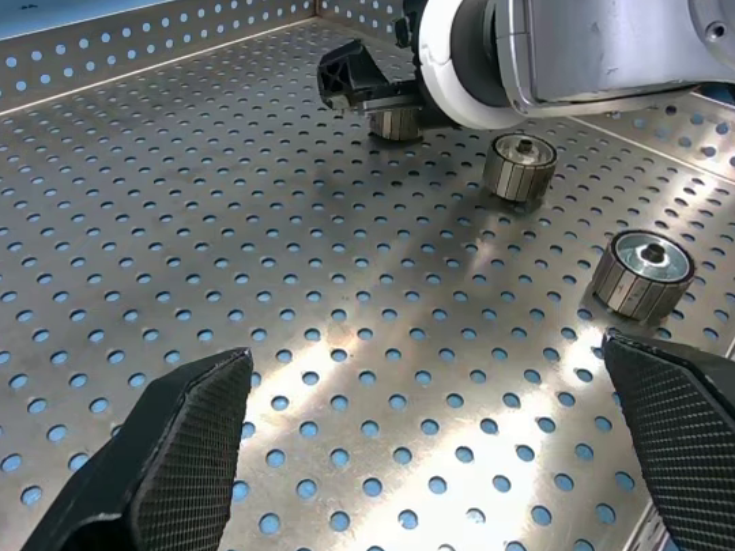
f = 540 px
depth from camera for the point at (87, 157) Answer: 35.5 centimetres
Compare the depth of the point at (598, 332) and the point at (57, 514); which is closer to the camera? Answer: the point at (57, 514)
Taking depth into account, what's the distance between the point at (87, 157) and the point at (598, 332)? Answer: 33.1 centimetres
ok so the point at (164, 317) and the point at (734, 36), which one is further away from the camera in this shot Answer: the point at (164, 317)
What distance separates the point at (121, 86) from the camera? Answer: 42.5 centimetres
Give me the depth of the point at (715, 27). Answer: 15.2 centimetres
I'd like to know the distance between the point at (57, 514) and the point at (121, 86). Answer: 43.4 centimetres
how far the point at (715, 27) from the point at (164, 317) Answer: 24.5 centimetres
